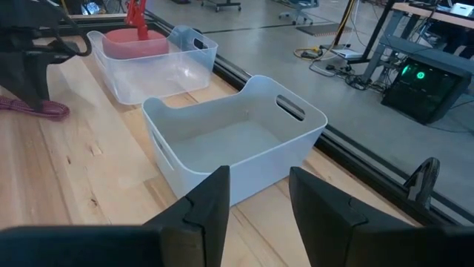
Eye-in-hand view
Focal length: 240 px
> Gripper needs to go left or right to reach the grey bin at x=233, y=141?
Left
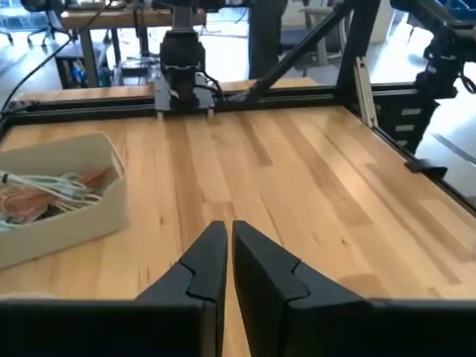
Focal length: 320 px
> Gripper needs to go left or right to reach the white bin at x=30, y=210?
Left
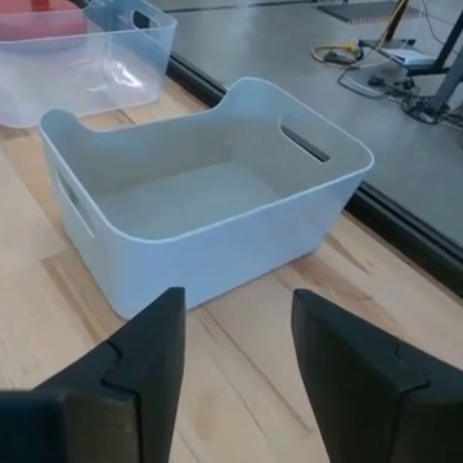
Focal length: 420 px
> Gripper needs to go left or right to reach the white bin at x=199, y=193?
Left
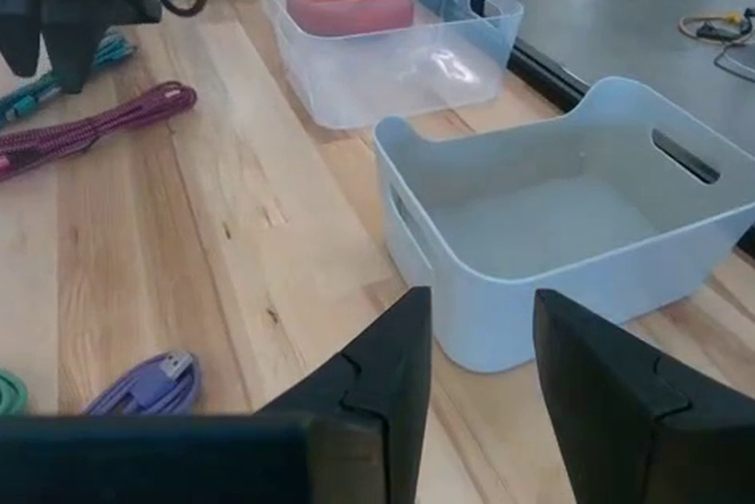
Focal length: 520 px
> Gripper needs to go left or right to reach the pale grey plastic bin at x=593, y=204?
Right
